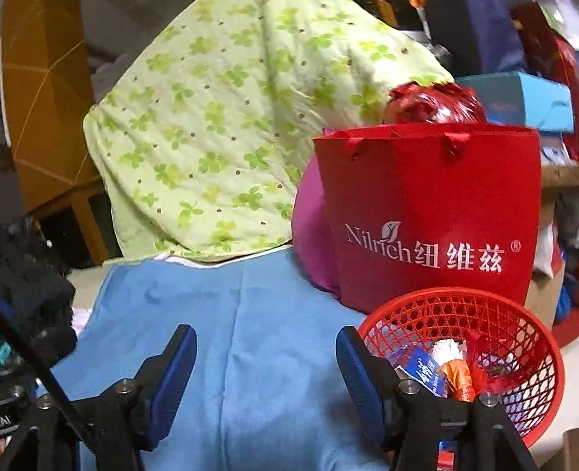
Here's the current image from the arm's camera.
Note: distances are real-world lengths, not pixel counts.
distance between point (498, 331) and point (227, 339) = 0.467 m
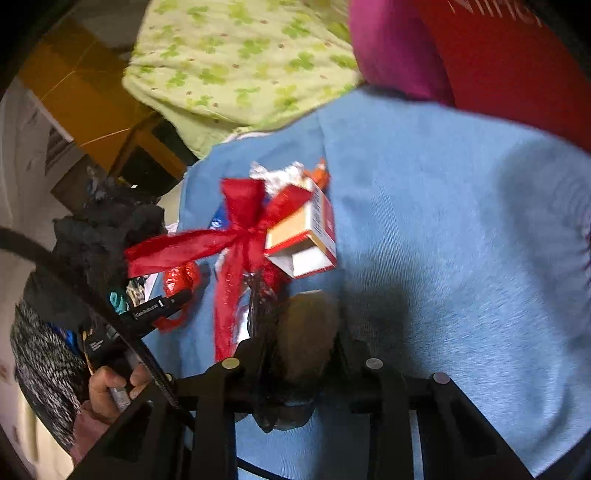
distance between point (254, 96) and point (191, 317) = 0.768 m
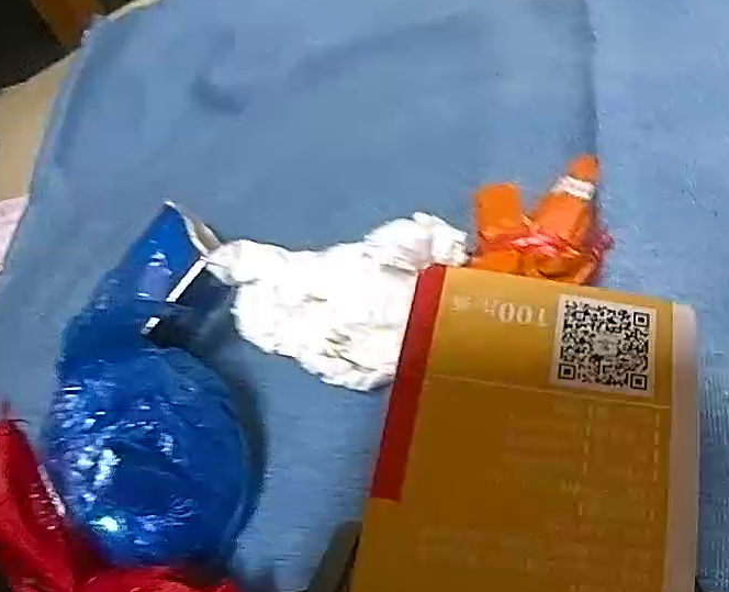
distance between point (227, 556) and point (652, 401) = 0.148 m
